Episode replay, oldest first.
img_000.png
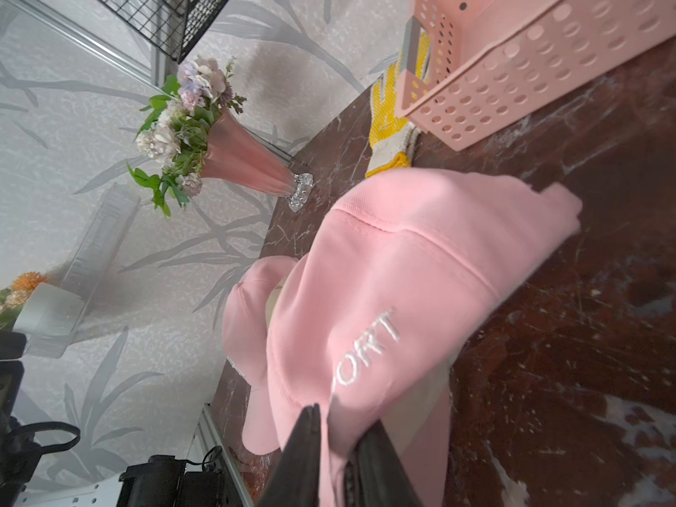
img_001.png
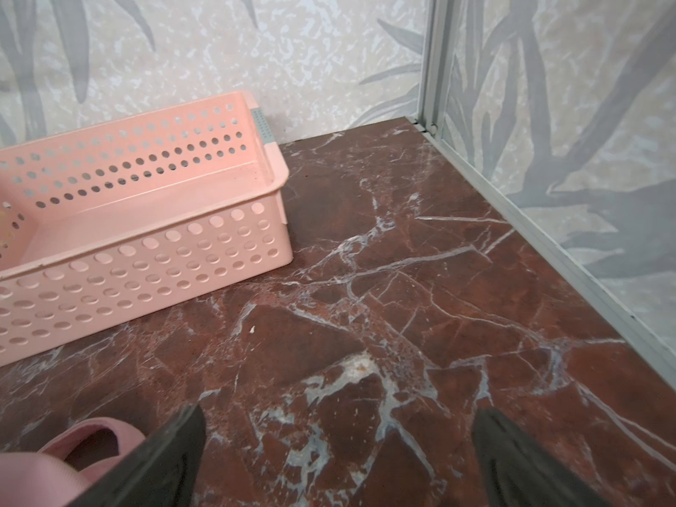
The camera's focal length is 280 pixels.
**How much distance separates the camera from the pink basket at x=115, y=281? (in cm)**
Estimated at 20.8 cm.

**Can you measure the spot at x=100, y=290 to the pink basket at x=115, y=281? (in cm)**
Around 1.3 cm, point to point.

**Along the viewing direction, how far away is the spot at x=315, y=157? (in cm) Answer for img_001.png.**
Estimated at 38.0 cm.

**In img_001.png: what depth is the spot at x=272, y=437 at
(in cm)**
Approximately 17.4 cm.

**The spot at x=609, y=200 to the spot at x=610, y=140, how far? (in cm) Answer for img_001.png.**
Approximately 4.7 cm.

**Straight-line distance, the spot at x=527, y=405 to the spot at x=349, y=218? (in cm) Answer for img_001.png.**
Somewhere around 20.0 cm.

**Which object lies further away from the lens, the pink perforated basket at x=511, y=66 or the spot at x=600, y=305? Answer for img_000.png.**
The more distant is the pink perforated basket at x=511, y=66.

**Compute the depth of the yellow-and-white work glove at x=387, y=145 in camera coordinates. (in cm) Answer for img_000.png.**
The camera is 40.8 cm from the yellow-and-white work glove at x=387, y=145.

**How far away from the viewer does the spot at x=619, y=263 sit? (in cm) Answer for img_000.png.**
Estimated at 17.3 cm.

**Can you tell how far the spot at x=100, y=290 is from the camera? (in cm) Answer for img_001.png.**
The depth is 20.8 cm.

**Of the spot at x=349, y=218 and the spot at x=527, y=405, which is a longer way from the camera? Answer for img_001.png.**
The spot at x=349, y=218, I'd say.

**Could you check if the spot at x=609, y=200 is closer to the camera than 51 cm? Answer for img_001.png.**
Yes

